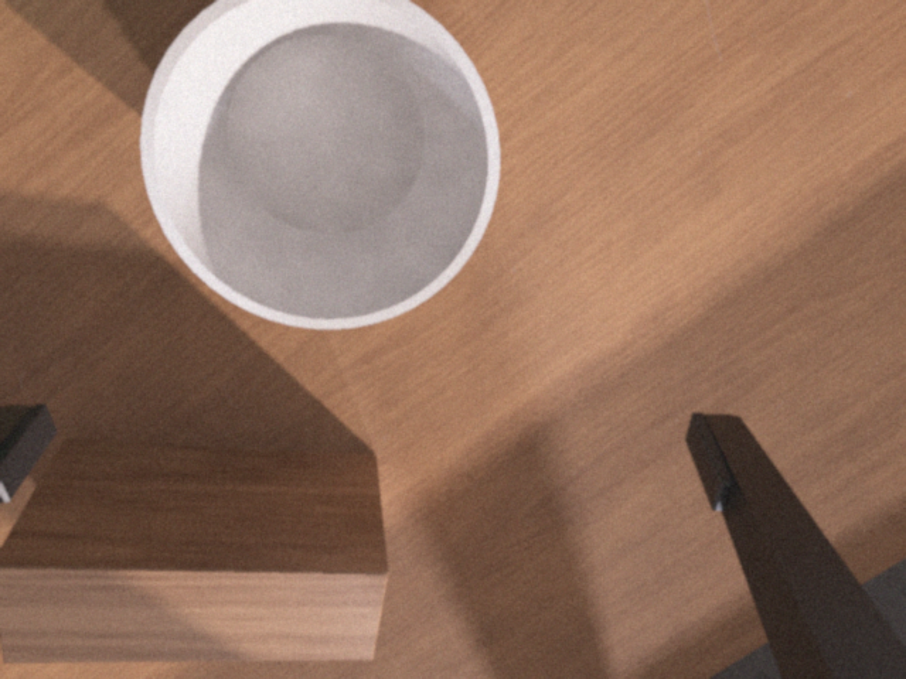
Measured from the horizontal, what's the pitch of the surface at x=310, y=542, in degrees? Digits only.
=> 90
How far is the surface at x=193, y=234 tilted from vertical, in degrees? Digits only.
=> 12
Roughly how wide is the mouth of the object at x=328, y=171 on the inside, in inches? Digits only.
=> 3.7
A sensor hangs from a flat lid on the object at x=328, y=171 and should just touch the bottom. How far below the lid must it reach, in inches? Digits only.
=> 1.8
